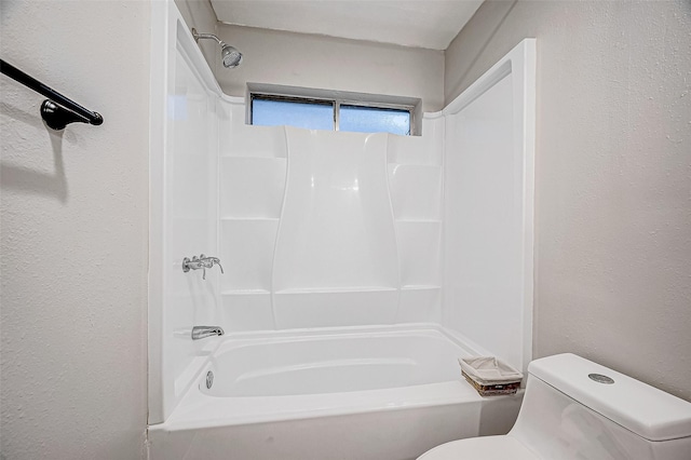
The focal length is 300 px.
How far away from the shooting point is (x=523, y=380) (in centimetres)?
136

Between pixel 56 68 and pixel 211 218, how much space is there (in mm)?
1236

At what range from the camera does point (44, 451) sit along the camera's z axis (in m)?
0.64

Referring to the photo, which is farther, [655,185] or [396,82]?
[396,82]

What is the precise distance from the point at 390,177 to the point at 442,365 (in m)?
1.32

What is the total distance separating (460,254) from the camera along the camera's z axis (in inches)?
78.7

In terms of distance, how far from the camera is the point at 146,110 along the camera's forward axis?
3.39ft

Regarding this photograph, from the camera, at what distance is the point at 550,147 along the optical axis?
4.20 feet

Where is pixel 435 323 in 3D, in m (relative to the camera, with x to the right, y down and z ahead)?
(0.67, 0.70, 2.21)

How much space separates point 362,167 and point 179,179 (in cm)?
121

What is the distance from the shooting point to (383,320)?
7.08ft

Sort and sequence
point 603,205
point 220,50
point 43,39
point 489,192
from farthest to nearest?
point 220,50, point 489,192, point 603,205, point 43,39

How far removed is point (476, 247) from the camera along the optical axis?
1.81 m

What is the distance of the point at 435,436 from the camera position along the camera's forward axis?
1.22 meters

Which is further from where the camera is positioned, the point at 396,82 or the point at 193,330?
the point at 396,82

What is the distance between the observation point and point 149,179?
3.44ft

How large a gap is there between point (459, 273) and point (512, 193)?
0.72m

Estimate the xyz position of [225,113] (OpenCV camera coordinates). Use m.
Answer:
(-0.82, -0.79, 2.01)

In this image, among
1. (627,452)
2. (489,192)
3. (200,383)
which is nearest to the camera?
(627,452)

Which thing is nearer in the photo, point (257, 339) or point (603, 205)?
point (603, 205)

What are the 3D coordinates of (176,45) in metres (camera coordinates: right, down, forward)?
(-0.70, -0.76, 1.23)

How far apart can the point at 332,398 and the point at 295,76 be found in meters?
2.02

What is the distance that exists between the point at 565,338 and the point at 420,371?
3.38 feet
